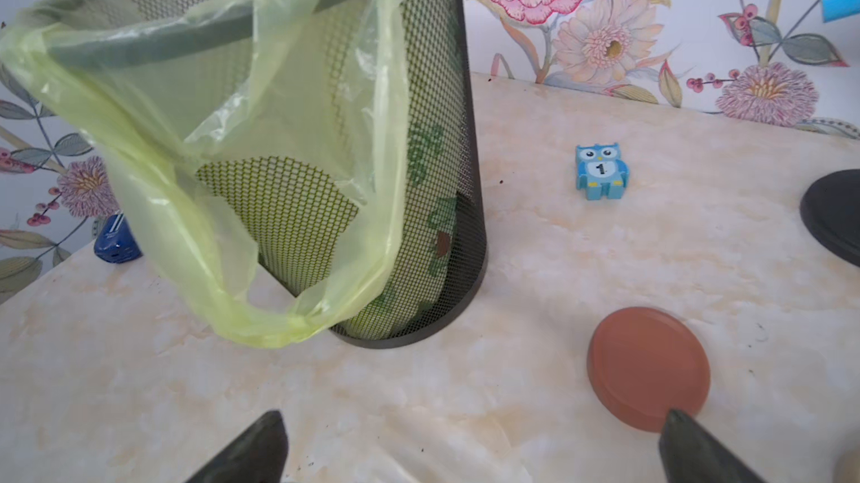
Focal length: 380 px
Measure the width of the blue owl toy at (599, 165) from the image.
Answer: Around 2.2 in
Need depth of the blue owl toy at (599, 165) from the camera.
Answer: Around 16.5 in
